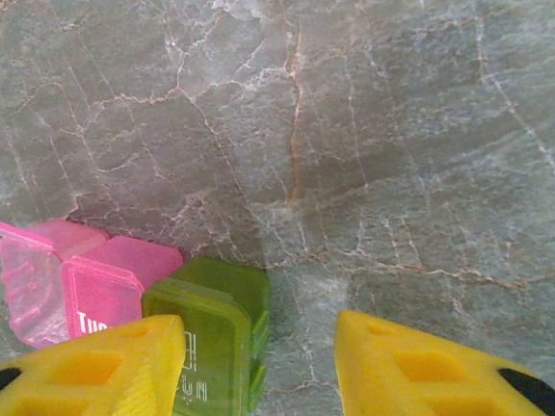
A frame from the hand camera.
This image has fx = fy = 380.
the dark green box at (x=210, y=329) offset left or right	1.1 cm left.
